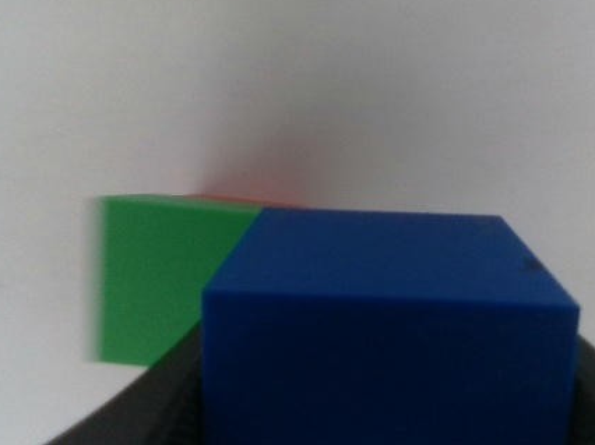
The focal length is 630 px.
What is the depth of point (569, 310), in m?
0.092
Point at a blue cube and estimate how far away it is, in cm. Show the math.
Location: (390, 317)
Edge pixels: (203, 327), (576, 327)
Size in the image = 576 − 203 = 373 px
Real size ≈ 5.4 cm
Depth = focal length × real size / size in the image = 630 × 5.4 / 373 = 9.1 cm
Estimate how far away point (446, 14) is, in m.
0.284
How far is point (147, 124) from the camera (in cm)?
28.3
